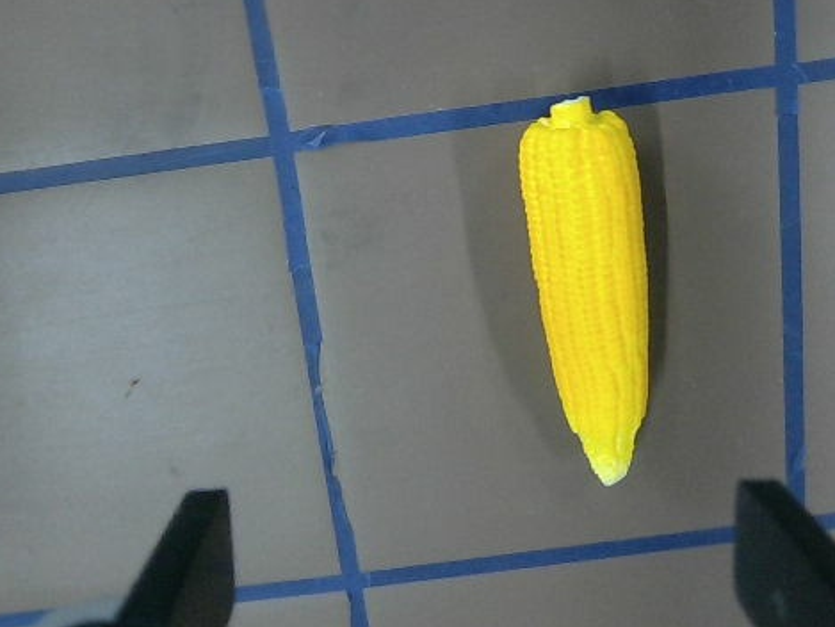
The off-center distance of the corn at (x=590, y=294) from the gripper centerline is 6.2 cm right.
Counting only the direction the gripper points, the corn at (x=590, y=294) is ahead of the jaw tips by 20.1 cm.
